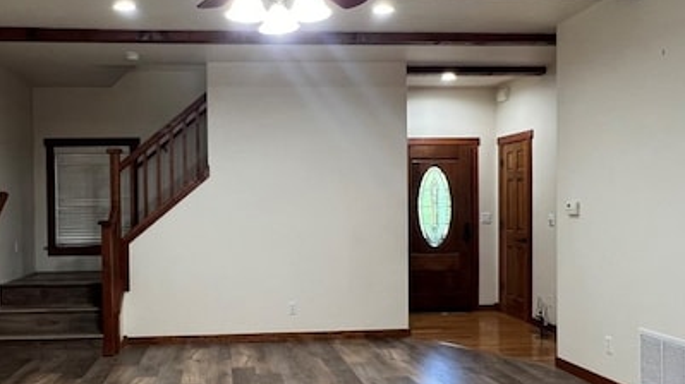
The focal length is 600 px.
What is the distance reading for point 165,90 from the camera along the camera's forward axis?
22.1ft

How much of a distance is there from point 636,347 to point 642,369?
5.9 inches

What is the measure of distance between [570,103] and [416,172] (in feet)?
9.23

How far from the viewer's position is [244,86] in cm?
578

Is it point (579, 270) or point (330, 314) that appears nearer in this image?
point (579, 270)

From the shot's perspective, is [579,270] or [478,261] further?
[478,261]

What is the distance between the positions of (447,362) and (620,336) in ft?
4.47

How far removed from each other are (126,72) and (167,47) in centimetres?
152

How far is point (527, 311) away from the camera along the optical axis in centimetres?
693

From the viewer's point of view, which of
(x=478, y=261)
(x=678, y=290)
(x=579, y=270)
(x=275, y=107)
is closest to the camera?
(x=678, y=290)

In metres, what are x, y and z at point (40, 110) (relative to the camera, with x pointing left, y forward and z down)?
(3.47, 6.55, -0.94)

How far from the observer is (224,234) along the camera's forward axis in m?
5.67

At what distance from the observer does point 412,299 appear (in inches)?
295

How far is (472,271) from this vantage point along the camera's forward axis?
7.63 meters

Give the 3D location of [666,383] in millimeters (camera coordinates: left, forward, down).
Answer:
(-1961, 3854, 1174)

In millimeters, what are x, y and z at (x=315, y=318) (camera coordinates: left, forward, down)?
(278, 5850, 1246)

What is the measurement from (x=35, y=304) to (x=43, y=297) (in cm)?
10

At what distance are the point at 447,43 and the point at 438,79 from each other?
181 cm

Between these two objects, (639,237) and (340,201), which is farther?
(340,201)

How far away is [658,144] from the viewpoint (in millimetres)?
3972

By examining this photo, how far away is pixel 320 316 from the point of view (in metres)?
5.86

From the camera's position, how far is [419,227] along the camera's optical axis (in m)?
7.55

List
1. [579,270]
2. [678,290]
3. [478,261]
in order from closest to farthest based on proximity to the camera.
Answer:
1. [678,290]
2. [579,270]
3. [478,261]
